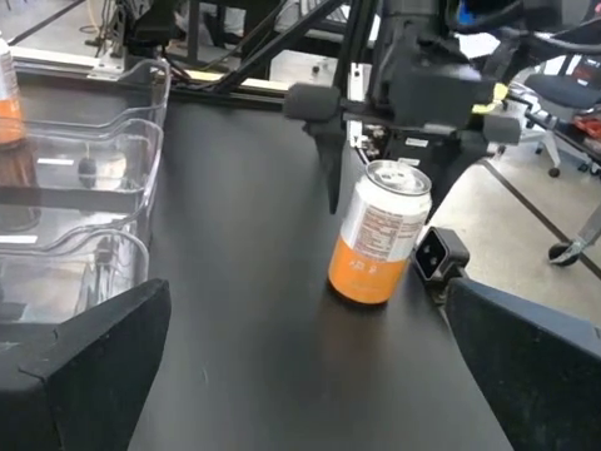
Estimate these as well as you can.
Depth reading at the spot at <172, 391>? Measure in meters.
The camera is 0.27 metres from the spot at <172, 391>.
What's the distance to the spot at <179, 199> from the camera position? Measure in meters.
The camera is 0.45 metres from the spot at <179, 199>.
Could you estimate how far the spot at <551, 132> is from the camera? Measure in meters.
Maybe 3.43 metres.
